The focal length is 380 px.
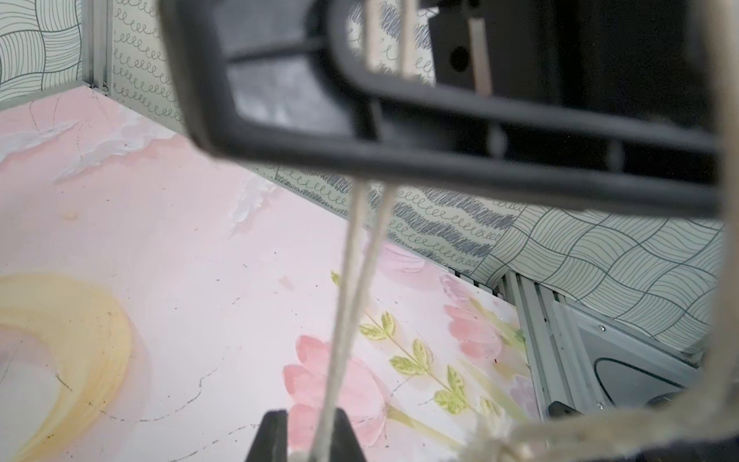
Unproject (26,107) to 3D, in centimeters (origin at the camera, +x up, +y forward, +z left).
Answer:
(15.1, 41.9, 44.6)

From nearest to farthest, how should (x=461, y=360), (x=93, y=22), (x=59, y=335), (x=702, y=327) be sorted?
(x=59, y=335)
(x=461, y=360)
(x=93, y=22)
(x=702, y=327)

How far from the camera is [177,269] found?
1.174ft

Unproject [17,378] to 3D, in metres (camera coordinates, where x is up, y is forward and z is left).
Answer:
(-0.099, 0.232, 0.248)

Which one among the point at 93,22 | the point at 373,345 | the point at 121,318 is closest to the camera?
the point at 121,318

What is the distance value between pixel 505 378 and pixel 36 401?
0.443m

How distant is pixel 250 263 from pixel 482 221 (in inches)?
14.25

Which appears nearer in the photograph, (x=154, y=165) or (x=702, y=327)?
(x=154, y=165)

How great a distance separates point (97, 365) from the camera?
0.263m

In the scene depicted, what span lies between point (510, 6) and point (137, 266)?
0.375m

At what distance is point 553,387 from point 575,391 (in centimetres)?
3.2

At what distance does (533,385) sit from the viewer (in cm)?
47.5

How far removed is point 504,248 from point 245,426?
0.466 m

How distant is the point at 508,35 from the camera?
0.070 metres

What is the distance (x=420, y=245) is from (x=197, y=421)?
44.4 centimetres

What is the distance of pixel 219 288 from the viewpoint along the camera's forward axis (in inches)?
14.40

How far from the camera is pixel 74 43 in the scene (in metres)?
0.508

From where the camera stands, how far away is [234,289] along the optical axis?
0.373 metres

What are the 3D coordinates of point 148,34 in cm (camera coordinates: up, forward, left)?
(28.9, 53.3, 34.6)

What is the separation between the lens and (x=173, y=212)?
40.9cm

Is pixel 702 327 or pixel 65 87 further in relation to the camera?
pixel 702 327

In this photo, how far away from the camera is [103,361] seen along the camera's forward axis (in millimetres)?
267
